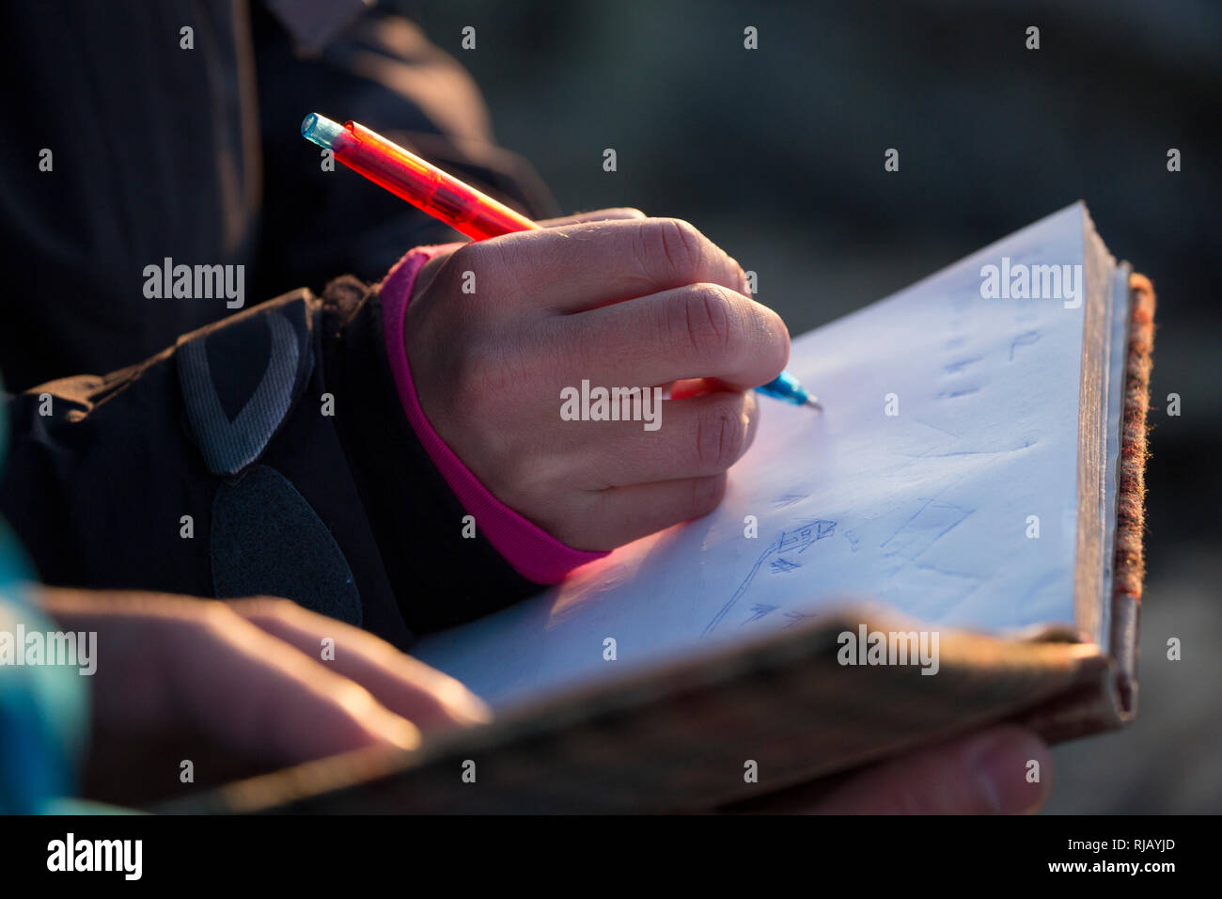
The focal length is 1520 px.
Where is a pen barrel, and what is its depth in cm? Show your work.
Position in the image: (427, 186)
Endpoints: (336, 139), (529, 230)
Apparent span = sqrt((529 - 336)^2 + (230 - 139)^2) = 213 px
True span: about 4.9 cm
Depth = focal length * true span / apparent span = 1520 * 4.9 / 213 = 35.0 cm
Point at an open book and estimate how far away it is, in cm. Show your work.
Position in the image: (834, 570)
Endpoints: (211, 805), (1149, 365)
Apparent span = sqrt((1149 - 211)^2 + (805 - 365)^2) = 1036 px
True span: about 20.4 cm
Depth = focal length * true span / apparent span = 1520 * 20.4 / 1036 = 29.9 cm
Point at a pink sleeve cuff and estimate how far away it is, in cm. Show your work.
Position in the image: (457, 475)
Endpoints: (382, 284), (540, 582)
Apparent span = sqrt((540 - 382)^2 + (582 - 284)^2) = 337 px
True span: about 7.6 cm
Depth = focal length * true span / apparent span = 1520 * 7.6 / 337 = 34.3 cm
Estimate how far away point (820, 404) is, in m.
0.390
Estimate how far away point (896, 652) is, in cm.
21.3
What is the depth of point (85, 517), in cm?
33.0
